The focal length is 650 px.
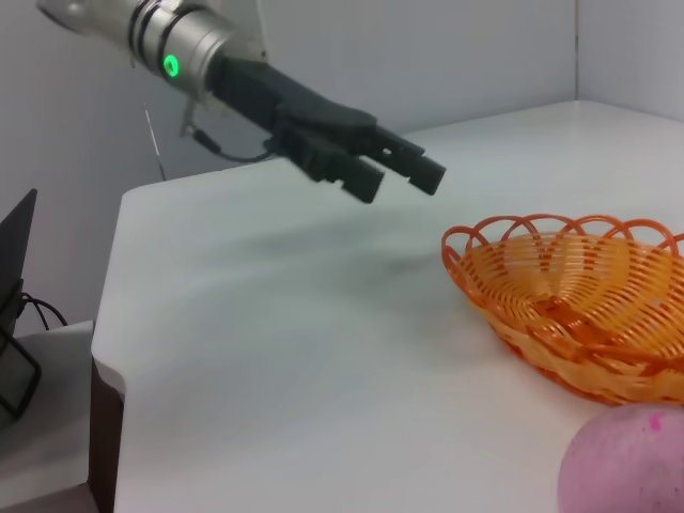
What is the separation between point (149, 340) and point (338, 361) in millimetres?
132

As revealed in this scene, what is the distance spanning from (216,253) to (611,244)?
0.303 metres

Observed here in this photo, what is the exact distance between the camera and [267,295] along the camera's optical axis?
0.444m

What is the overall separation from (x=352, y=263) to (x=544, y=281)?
148 millimetres

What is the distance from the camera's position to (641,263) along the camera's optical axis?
0.350 m

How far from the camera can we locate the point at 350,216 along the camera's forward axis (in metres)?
0.567

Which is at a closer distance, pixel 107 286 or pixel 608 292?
pixel 608 292

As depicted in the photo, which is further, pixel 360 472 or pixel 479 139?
pixel 479 139

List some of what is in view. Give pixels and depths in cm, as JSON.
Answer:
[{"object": "pale pink peach", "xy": [627, 467], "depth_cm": 19.8}]

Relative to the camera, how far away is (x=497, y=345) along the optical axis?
34.8 cm

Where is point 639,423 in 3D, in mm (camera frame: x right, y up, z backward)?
(91, -52, -204)

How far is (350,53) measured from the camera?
775 millimetres

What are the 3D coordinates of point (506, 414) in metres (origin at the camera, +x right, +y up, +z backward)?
(0.072, -0.071, -0.296)

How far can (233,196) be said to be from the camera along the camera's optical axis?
0.675 meters

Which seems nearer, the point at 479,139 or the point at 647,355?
the point at 647,355

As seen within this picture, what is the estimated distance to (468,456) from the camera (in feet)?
0.898

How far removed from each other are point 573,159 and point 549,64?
10.32 inches

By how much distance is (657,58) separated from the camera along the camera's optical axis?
70.1 cm
